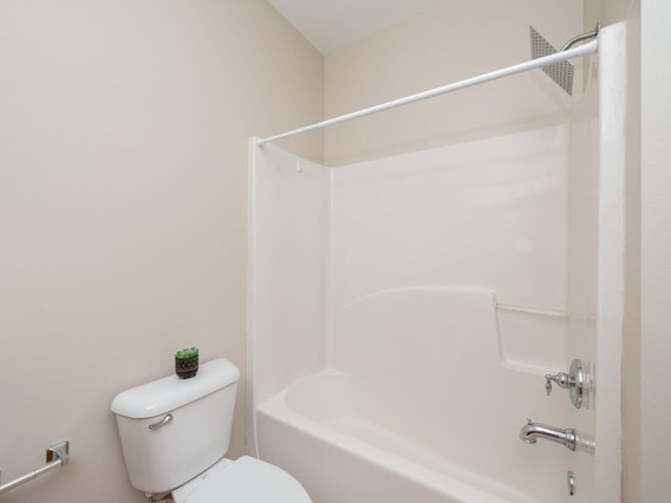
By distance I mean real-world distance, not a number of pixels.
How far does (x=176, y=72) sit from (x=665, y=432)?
1683mm

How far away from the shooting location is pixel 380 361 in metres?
1.69

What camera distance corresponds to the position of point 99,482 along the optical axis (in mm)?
861

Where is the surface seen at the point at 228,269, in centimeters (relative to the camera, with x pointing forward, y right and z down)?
(128, -50, 9)

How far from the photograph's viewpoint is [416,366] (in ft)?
5.23

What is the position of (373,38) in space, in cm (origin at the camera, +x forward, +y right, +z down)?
(179, 23, -135)

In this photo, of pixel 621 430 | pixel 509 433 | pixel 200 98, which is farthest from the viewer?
pixel 509 433

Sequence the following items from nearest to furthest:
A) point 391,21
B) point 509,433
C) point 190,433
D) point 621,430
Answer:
point 621,430 → point 190,433 → point 509,433 → point 391,21

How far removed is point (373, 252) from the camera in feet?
5.76

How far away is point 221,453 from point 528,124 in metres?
1.97

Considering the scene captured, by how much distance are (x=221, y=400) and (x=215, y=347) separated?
0.79ft

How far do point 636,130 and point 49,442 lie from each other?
1639 mm

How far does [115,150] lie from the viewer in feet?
2.94

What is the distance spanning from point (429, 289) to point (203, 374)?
117 centimetres

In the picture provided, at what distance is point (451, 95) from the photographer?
1.57 meters

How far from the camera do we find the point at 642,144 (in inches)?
22.5

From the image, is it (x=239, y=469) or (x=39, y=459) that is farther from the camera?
(x=239, y=469)

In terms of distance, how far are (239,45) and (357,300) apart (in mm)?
1506

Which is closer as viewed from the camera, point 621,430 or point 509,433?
point 621,430

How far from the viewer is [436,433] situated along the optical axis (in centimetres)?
153

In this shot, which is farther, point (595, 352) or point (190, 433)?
point (190, 433)

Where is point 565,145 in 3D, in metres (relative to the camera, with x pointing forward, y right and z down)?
(1.30, 1.01, -0.47)

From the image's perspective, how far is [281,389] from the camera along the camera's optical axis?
1.50 metres
